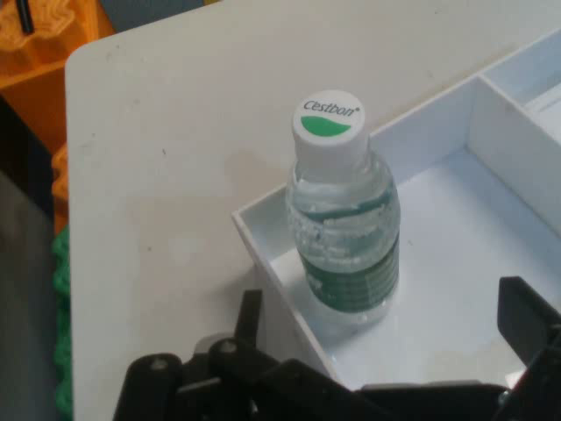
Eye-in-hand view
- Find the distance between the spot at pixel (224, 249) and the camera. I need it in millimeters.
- about 413 millimeters
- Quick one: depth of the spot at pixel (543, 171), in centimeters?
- about 35.1 centimeters
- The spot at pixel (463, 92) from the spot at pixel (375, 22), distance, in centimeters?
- about 19.1 centimeters
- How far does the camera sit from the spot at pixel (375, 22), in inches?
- about 20.6 inches
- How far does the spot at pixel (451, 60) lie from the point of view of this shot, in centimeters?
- about 48.0 centimeters
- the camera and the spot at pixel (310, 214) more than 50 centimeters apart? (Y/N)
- N
